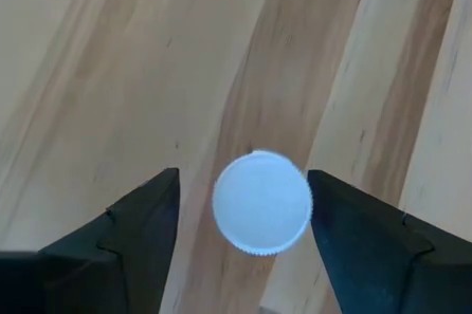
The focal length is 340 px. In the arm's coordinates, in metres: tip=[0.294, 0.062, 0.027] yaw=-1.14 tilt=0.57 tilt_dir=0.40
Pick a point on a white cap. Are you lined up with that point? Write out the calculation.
White cap: at (262, 202)
Where the gripper would land: (249, 186)
Error right in the picture: about 0.001 m
Error up in the picture: about -0.006 m
Picture right, in the arm's axes = (cos(yaw), sin(yaw)) = (cos(-1.14), sin(-1.14)) = (0.418, -0.909)
Picture up, in the arm's axes = (-sin(yaw), cos(yaw)) = (0.909, 0.418)
Move = error right * picture right + error up * picture up = 0.001 * (0.418, -0.909) + (-0.006) * (0.909, 0.418) = (-0.005, -0.003) m
Target = tip + move = (0.294, 0.062) + (-0.005, -0.003) = (0.289, 0.059) m
Length of the move = sqrt((-0.005)^2 + (-0.003)^2) = 0.006 m
Lined up (within 0.02 m)? 0.006 < 0.02, so yes
